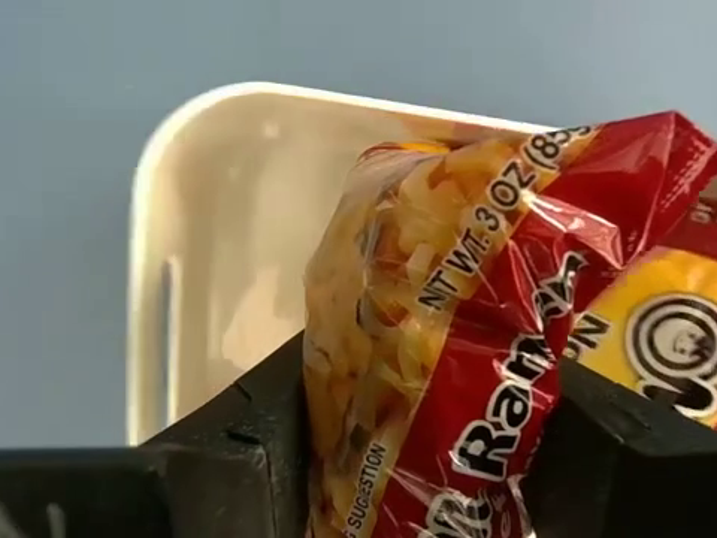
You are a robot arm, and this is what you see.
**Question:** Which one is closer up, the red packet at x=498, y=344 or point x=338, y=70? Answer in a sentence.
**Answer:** The red packet at x=498, y=344 and point x=338, y=70 differ in depth, and the closer of them is the red packet at x=498, y=344.

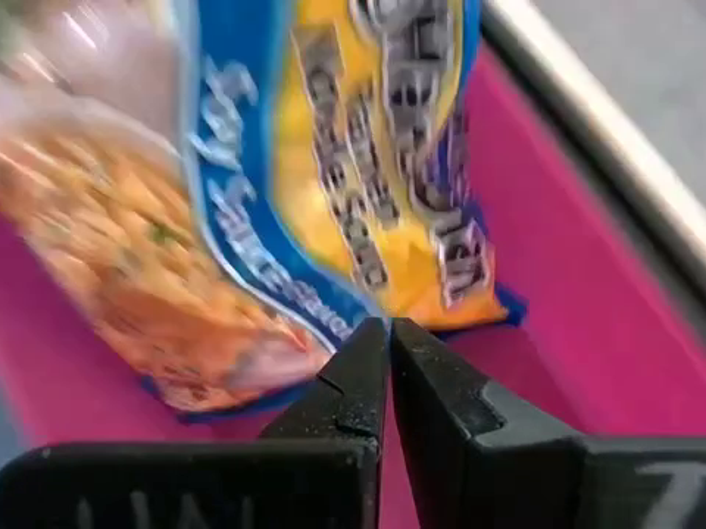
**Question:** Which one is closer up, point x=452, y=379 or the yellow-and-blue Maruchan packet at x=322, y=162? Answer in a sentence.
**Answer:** Point x=452, y=379 and the yellow-and-blue Maruchan packet at x=322, y=162 differ in depth, and the closer of them is point x=452, y=379.

